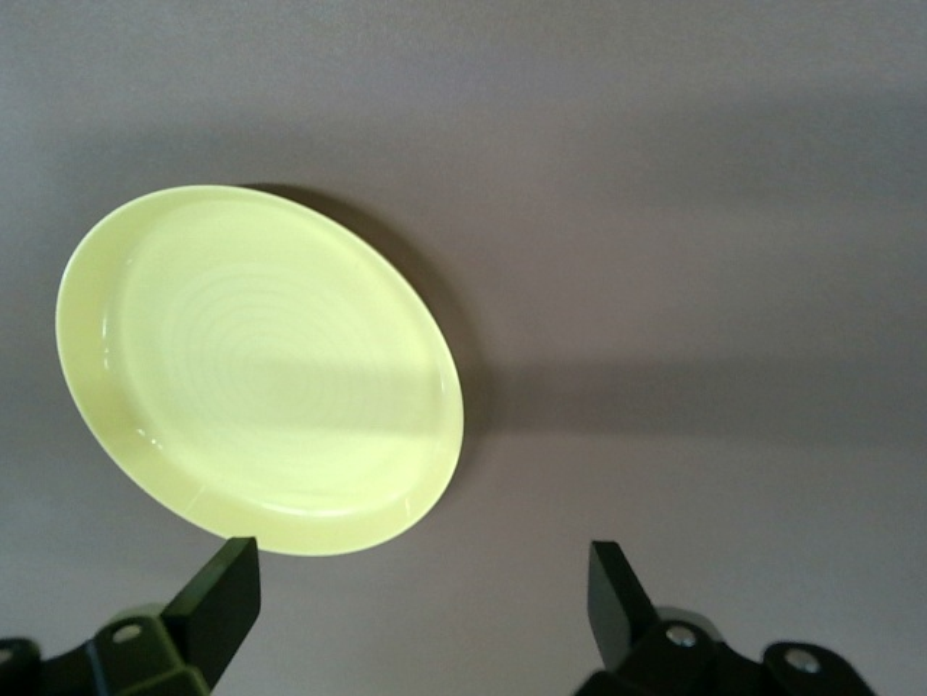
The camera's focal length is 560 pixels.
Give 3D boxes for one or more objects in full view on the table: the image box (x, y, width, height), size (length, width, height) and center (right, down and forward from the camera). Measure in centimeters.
1. yellow plate: [56, 186, 408, 369], [17.9, 17.4, 1.7], [-9.0, 2.1, 25.6] cm

